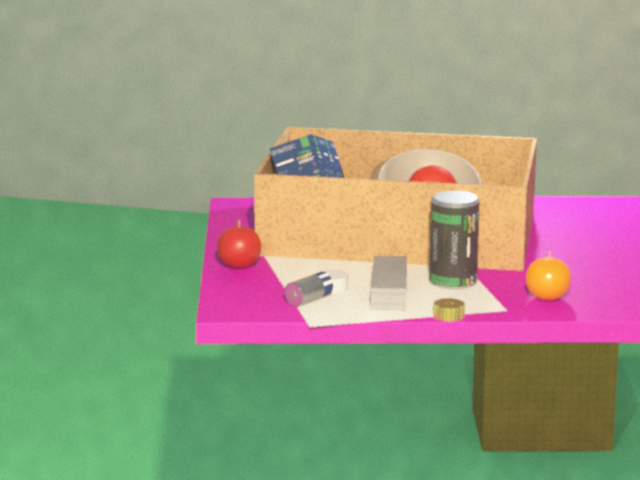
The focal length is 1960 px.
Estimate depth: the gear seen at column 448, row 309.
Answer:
approx. 8.3 feet
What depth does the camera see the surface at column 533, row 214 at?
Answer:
approx. 9.7 feet
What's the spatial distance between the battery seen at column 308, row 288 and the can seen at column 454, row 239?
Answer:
approx. 0.7 feet
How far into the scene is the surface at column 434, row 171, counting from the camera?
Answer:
approx. 9.0 feet
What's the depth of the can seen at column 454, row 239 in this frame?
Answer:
approx. 8.6 feet
